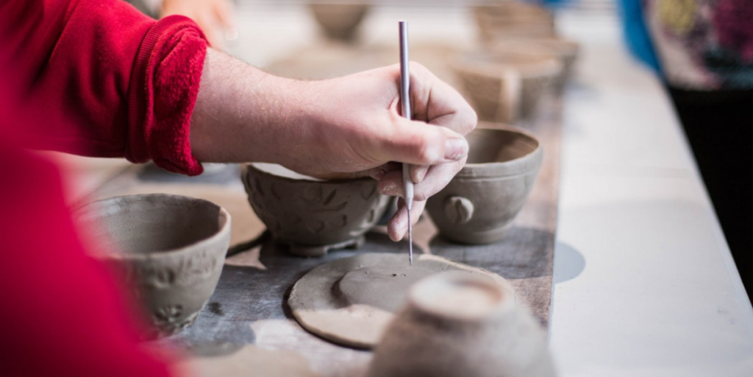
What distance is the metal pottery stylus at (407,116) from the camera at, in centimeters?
68.3 centimeters
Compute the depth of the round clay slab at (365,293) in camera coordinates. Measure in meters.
0.681 meters
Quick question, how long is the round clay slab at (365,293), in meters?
0.134 meters
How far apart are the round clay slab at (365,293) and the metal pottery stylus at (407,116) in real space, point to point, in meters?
0.118 meters
